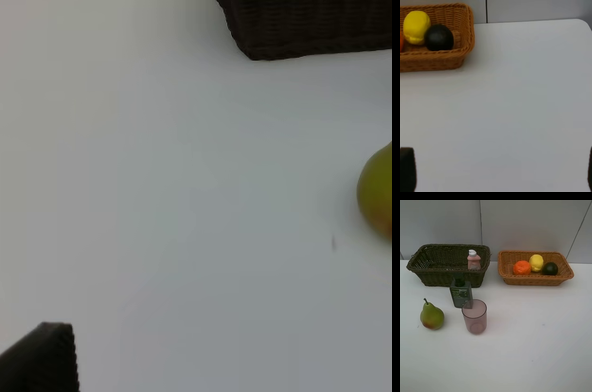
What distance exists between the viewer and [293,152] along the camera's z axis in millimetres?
435

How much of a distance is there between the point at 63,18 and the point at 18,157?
17.0 cm

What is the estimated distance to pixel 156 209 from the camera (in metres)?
0.420

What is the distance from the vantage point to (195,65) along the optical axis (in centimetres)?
50.4

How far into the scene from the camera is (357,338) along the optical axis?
1.138ft

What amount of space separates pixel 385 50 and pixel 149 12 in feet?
0.725

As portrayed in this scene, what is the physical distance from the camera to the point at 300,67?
48.6 cm

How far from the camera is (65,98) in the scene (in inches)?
19.60

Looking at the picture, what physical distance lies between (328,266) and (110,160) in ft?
0.613

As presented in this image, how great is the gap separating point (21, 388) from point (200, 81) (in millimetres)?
422

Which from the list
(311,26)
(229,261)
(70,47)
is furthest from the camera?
(70,47)

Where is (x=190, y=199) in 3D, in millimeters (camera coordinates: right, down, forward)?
(-4, 2, 422)

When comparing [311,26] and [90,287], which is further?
[311,26]

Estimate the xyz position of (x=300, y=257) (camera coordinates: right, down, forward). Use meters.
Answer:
(0.070, 0.042, 0.383)

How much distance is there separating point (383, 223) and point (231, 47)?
232 millimetres

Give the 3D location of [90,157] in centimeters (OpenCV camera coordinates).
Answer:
(-8.2, -3.0, 45.7)

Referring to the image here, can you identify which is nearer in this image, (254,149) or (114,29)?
(254,149)

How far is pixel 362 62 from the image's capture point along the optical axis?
0.481 m

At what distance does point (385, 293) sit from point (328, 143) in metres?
0.129

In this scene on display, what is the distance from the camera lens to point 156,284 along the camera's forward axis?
385 millimetres

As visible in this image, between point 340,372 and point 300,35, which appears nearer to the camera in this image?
point 340,372

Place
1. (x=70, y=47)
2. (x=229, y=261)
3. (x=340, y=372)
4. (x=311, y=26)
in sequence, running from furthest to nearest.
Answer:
(x=70, y=47) > (x=311, y=26) > (x=229, y=261) > (x=340, y=372)

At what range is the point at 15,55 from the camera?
1.767 feet
